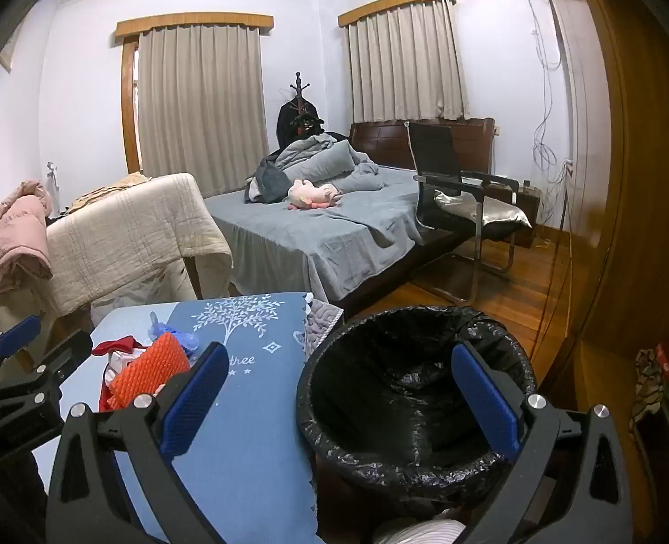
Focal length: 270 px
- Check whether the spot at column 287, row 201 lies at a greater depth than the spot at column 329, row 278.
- yes
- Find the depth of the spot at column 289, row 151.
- ~188 cm
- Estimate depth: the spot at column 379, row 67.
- ~237 cm
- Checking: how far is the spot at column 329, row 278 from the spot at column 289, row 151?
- ~127 cm
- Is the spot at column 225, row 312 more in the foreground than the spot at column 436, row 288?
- yes
